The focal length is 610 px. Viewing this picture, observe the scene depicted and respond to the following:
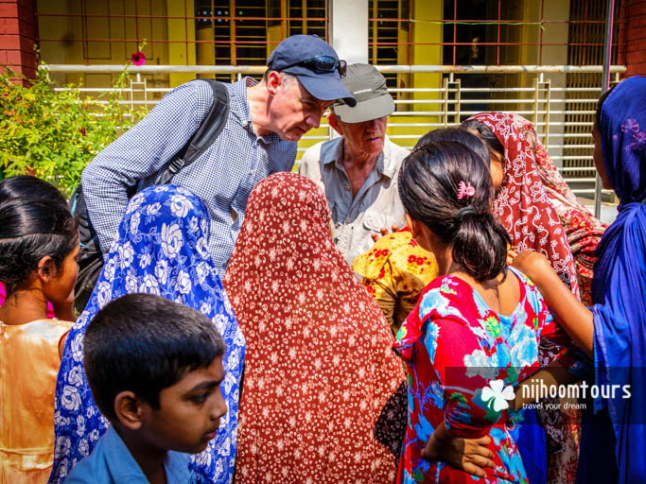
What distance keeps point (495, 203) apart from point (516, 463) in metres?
1.10

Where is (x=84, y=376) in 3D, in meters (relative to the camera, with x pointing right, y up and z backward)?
(-0.72, -0.40, -1.83)

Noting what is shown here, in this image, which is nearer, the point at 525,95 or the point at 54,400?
the point at 54,400

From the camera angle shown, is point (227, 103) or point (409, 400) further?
point (227, 103)

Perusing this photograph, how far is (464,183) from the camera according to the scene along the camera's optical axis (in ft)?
5.73

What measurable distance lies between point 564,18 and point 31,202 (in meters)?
9.85

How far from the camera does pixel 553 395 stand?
188 cm

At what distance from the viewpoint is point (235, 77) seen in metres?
9.66

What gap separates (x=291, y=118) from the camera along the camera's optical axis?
9.26 ft

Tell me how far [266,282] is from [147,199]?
1.49 ft

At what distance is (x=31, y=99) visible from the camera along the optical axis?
4.57 metres

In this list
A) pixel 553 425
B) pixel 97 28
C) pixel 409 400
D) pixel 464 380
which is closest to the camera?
pixel 464 380

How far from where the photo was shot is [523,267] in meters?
1.88

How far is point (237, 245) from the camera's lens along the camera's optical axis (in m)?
2.03

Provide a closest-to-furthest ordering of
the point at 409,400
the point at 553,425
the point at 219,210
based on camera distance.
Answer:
the point at 409,400 < the point at 553,425 < the point at 219,210

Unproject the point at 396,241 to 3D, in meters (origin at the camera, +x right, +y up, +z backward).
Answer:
(0.28, 0.00, -2.31)

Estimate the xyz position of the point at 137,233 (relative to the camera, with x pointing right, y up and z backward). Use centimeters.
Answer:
(-56, 3, -184)

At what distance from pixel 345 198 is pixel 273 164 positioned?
0.67 metres

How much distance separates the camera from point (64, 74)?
30.0 ft

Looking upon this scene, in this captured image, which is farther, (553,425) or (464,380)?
(553,425)

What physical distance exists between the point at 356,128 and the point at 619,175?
178 cm

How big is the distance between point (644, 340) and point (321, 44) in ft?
5.98

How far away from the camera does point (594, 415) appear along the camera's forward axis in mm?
1881
